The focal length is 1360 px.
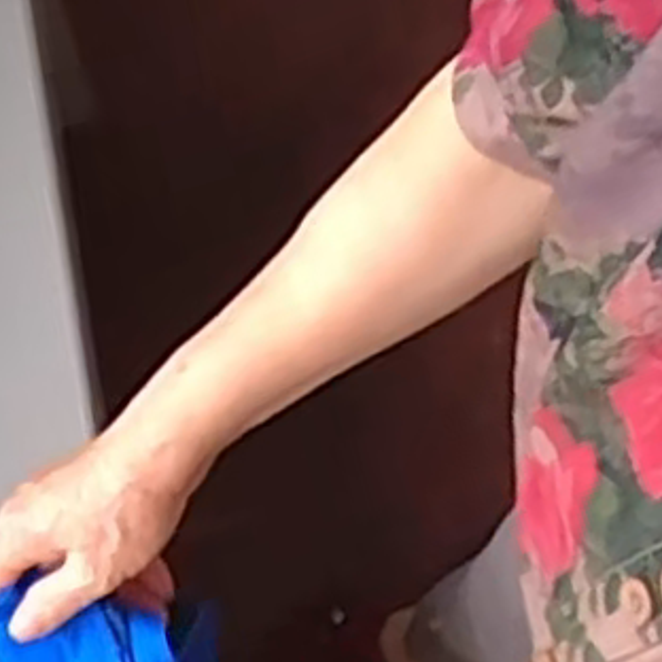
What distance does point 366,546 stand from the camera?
1.304m

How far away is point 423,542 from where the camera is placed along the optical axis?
1311 millimetres

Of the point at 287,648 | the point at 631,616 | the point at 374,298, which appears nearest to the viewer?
the point at 631,616

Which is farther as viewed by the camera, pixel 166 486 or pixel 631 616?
pixel 166 486

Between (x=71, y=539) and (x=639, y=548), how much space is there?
0.296m

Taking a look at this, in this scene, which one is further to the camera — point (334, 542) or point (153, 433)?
point (334, 542)

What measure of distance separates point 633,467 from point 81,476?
289 mm

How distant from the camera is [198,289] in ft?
7.892

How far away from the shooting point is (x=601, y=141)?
0.367 metres

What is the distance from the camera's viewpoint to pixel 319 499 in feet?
4.267

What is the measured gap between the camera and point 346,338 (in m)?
0.567

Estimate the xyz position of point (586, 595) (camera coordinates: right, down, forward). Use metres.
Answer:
(0.073, 0.075, 0.398)

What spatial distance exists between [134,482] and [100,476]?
1.7 cm

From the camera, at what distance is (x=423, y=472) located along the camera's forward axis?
4.303 feet

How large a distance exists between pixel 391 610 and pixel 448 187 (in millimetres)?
838

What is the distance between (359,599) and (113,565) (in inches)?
28.79

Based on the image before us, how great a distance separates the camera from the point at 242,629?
4.206 ft

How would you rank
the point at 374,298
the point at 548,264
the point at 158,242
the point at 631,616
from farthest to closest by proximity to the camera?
the point at 158,242
the point at 374,298
the point at 548,264
the point at 631,616

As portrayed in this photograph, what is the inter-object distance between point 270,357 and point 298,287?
0.104ft

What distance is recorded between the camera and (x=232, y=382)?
0.567 metres

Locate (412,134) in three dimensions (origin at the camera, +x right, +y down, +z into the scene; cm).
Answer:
(3.3, -7.8, 53.6)

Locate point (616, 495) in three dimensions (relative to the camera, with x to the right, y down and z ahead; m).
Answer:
(0.079, 0.045, 0.385)

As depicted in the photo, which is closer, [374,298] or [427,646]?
[374,298]
